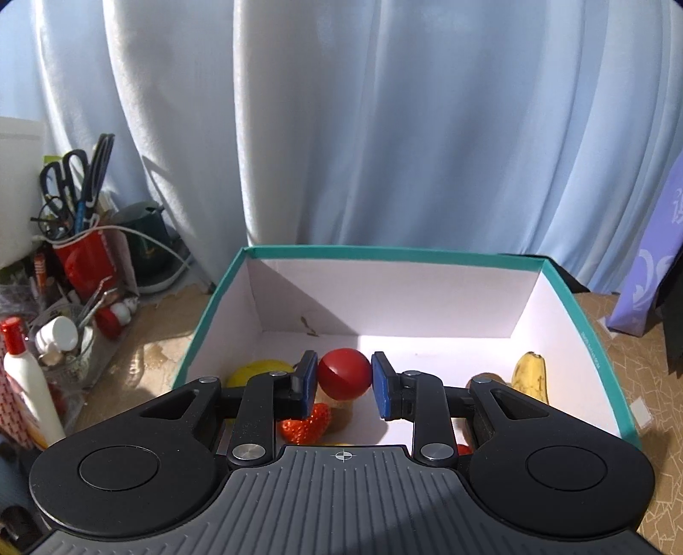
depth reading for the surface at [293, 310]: 32 cm
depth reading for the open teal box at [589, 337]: 19 cm
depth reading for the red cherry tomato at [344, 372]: 14 cm
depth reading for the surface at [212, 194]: 36 cm
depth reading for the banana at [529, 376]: 24 cm
